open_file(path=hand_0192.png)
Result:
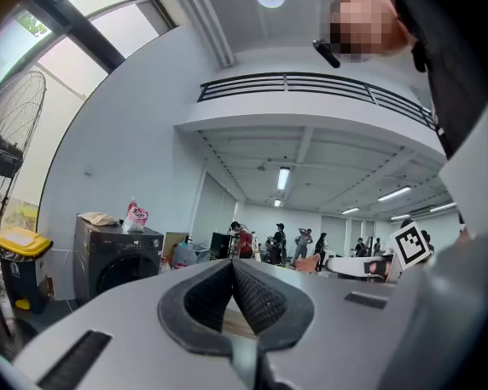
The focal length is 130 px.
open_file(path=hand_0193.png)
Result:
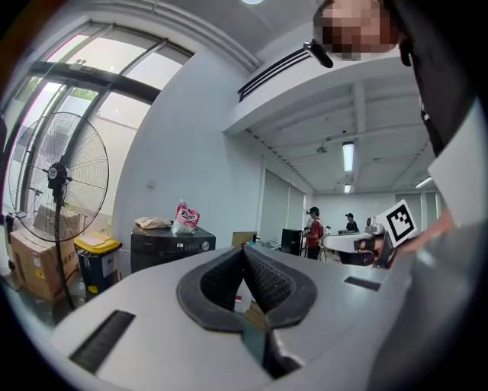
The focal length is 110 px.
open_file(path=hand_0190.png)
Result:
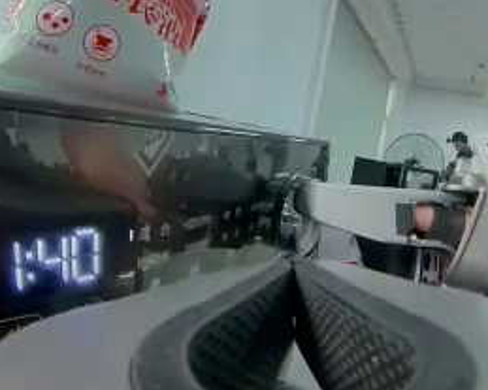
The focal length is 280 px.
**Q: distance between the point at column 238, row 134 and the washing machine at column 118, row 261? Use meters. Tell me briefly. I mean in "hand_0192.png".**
Close to 2.37 metres.

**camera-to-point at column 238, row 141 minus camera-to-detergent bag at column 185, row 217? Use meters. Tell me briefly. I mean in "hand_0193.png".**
It's 1.24 metres deeper.

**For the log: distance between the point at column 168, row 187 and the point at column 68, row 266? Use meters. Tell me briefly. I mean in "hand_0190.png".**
They're about 0.05 metres apart.

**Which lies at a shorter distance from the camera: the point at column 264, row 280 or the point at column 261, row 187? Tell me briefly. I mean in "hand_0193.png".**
I'd say the point at column 264, row 280.

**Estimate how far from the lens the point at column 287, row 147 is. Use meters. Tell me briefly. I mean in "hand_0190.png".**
I'd estimate 0.22 metres.

